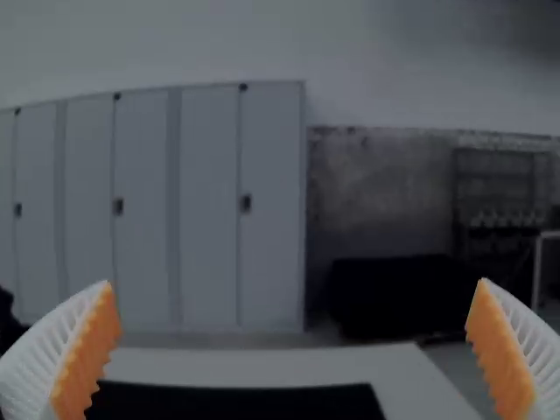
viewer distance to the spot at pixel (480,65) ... 3.86 m.
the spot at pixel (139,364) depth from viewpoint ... 1.07 m.
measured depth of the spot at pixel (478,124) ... 3.92 m.
